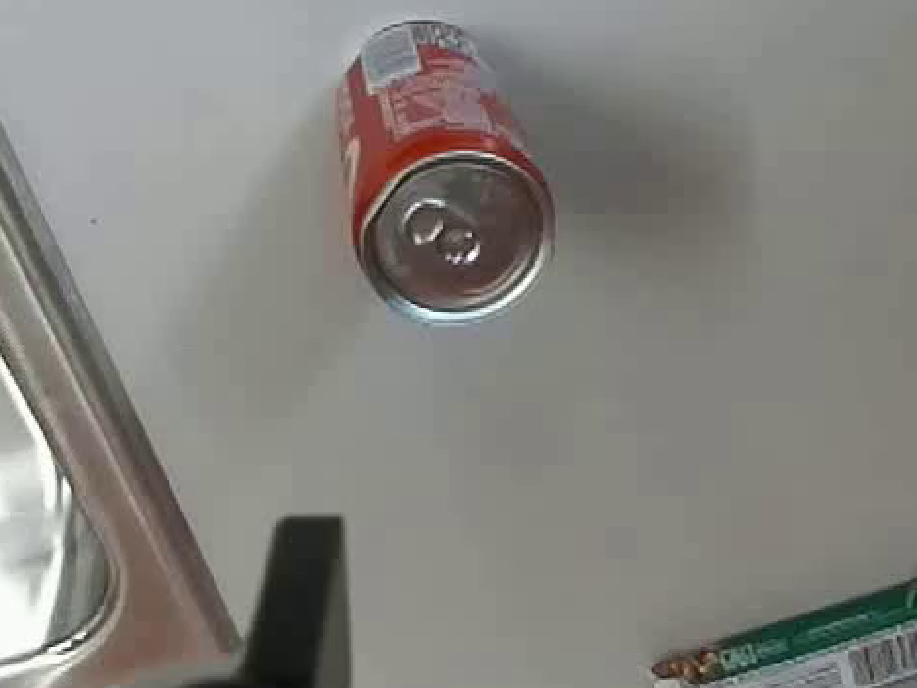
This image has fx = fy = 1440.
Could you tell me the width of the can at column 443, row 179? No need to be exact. 5 centimeters
